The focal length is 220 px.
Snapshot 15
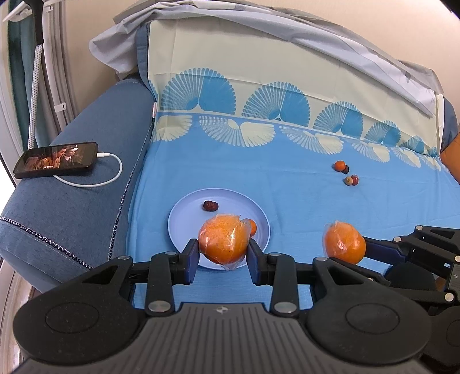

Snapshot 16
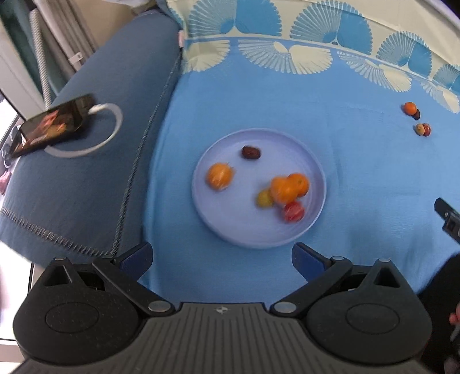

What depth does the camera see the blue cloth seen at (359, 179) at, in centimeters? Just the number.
31.7

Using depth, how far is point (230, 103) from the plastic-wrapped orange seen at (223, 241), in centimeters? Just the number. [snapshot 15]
68.4

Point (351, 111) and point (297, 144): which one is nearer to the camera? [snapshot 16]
point (297, 144)

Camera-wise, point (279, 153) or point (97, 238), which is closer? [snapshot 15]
point (97, 238)

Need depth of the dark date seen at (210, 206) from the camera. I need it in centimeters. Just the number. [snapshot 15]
45.2

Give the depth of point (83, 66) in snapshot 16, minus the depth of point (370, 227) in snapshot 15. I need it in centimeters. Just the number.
-15.7

